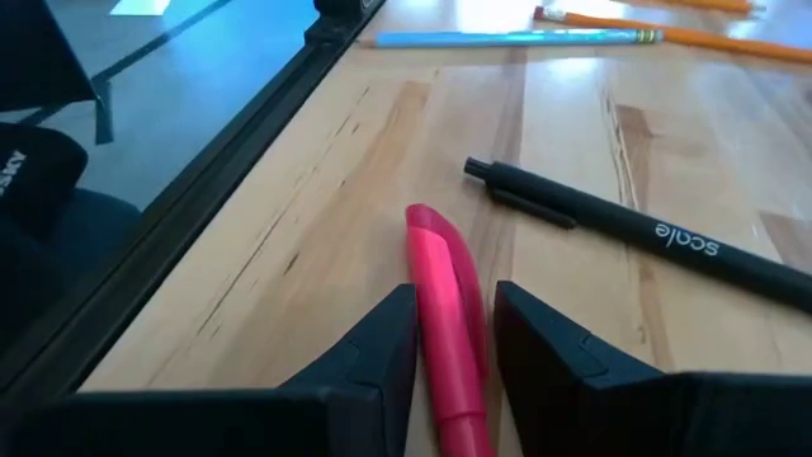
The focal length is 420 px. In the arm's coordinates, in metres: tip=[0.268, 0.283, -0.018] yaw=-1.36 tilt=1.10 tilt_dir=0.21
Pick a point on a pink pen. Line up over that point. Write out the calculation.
Pink pen: pixel (447, 323)
Going straight down, the gripper lands at: (453, 301)
Gap right in the image ~ -0.002 m
Gap up in the image ~ -0.011 m
Image right, in the arm's axes = (cos(yaw), sin(yaw)) = (cos(-1.36), sin(-1.36)) = (0.209, -0.978)
Image up, in the arm's axes = (-sin(yaw), cos(yaw)) = (0.978, 0.209)
Move = gap right * image right + gap up * image up = -0.002 * (0.209, -0.978) + (-0.011) * (0.978, 0.209) = (-0.011, 0.000) m
New position = tip + move = (0.268, 0.283) + (-0.011, 0.000) = (0.257, 0.283) m
Distance to move = sqrt((-0.011)**2 + 0.000**2) = 0.011 m
Lined up to begin with (within 0.02 m)? 0.011 < 0.02, so yes
